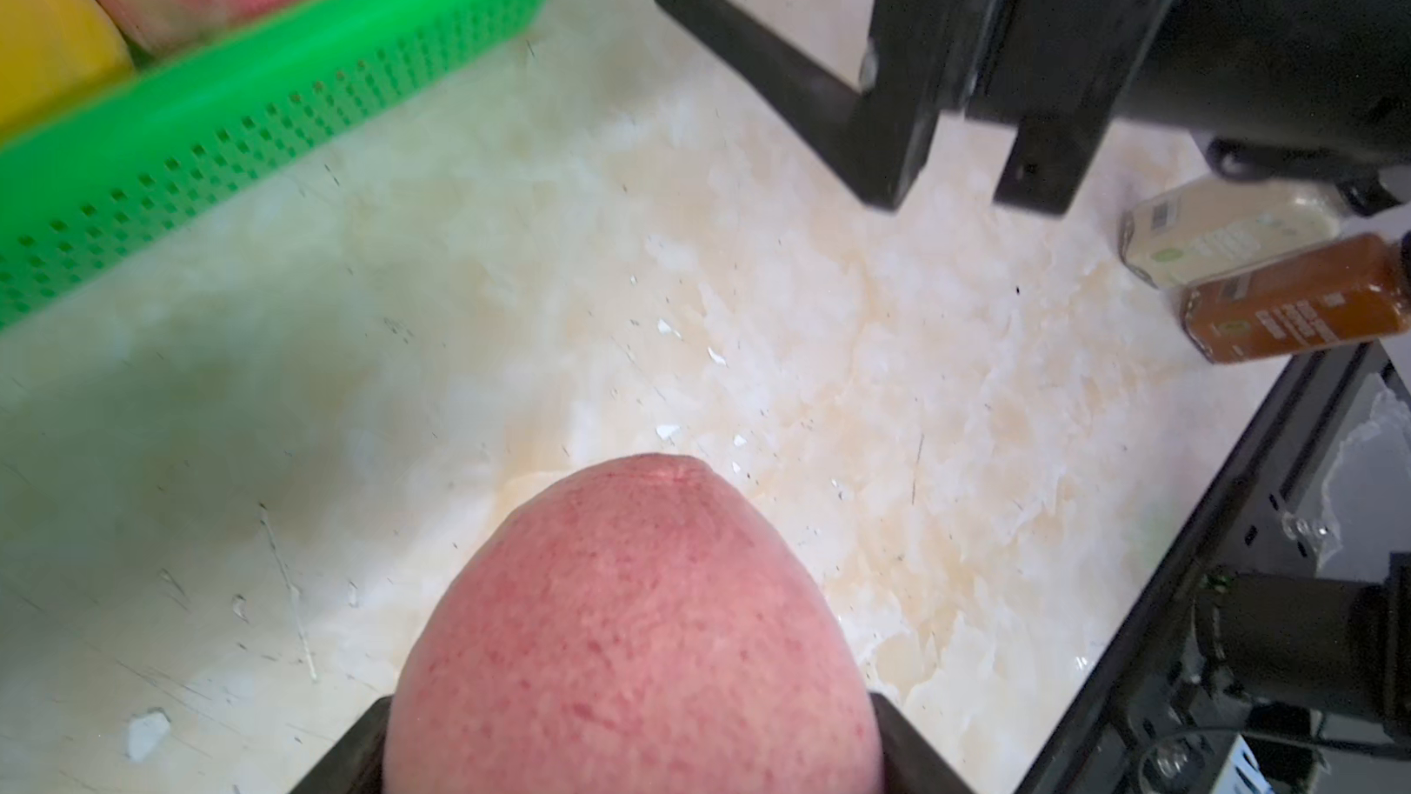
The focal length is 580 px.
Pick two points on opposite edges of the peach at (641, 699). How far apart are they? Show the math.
Actual span ~ 6.3 cm
Endpoints: (394, 699), (868, 699)
Apparent span = 868 - 394 = 474 px
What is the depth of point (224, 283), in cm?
20.5
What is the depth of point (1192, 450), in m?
0.361
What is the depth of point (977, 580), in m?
0.292
